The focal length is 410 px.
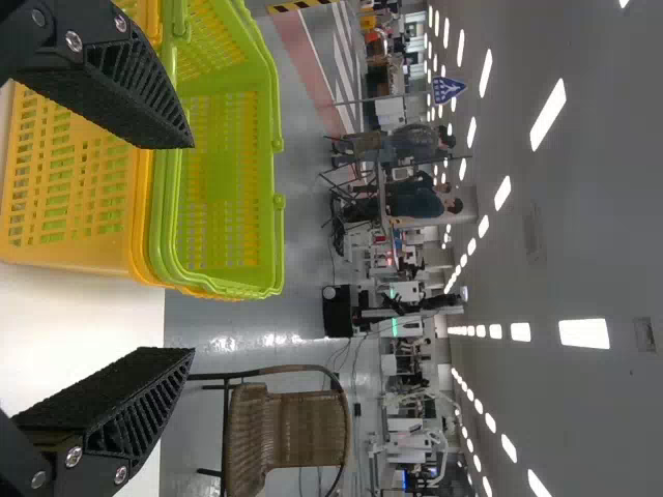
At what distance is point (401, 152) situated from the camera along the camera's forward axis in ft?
17.113

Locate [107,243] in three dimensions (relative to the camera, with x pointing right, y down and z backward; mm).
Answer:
(-191, -2, -339)

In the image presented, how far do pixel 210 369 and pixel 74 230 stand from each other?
76.42 inches

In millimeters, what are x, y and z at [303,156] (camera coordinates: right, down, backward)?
(-355, -963, -4394)

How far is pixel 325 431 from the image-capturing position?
5.968 ft

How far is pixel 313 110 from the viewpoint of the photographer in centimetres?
510.8

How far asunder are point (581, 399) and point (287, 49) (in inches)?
190.52

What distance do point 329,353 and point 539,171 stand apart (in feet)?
10.920

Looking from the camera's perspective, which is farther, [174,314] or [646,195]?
[646,195]

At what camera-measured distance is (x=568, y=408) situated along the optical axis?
4.558m

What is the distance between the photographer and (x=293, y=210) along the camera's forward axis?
3893 millimetres

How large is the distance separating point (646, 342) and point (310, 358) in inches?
107.99

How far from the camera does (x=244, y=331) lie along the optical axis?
2.569m

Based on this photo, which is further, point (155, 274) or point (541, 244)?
point (541, 244)

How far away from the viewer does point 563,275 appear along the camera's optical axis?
14.724 ft

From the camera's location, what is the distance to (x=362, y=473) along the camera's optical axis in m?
6.134

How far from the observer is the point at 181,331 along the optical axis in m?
1.913

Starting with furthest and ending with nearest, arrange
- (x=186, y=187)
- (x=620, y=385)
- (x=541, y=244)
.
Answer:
1. (x=541, y=244)
2. (x=620, y=385)
3. (x=186, y=187)

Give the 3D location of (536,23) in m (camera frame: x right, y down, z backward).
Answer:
(2.293, -2.565, -4.636)

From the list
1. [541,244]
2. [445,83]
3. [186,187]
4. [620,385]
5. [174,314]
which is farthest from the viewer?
[445,83]

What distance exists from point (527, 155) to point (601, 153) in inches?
70.31

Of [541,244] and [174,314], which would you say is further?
[541,244]

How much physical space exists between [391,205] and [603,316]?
290.1cm
